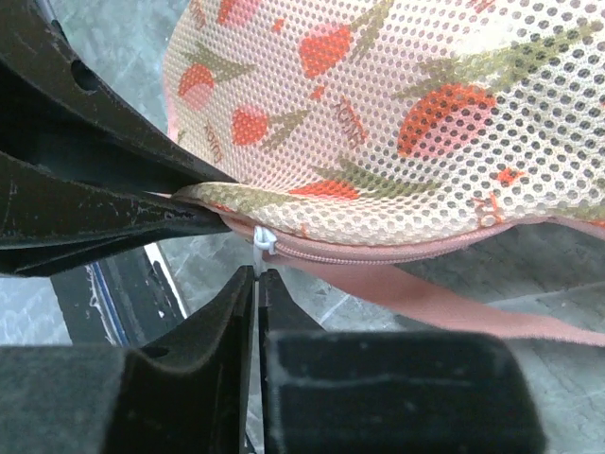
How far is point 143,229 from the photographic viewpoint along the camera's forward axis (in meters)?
0.12

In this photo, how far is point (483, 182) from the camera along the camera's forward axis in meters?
0.12

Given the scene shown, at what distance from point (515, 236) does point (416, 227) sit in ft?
0.20

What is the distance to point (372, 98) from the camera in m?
0.14

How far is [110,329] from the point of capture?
273mm

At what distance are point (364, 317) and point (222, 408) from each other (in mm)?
125

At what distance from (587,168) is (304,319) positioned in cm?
8.3

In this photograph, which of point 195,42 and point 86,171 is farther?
point 195,42

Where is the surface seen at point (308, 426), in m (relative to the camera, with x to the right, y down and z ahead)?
(0.000, 0.014, 0.029)

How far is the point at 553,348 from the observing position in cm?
15.1

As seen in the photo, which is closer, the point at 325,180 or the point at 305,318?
the point at 305,318

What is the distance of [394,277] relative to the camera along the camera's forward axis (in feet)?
0.57

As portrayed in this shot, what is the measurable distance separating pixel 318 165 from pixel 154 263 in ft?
0.51

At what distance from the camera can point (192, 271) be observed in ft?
0.80

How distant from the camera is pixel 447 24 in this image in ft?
0.41

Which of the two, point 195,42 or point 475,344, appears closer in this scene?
point 475,344

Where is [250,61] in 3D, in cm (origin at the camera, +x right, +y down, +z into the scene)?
(-2.2, -7.0, 17.2)

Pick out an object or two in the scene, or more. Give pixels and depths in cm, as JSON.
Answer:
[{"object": "pink zipper", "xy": [358, 253], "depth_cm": 12.3}]
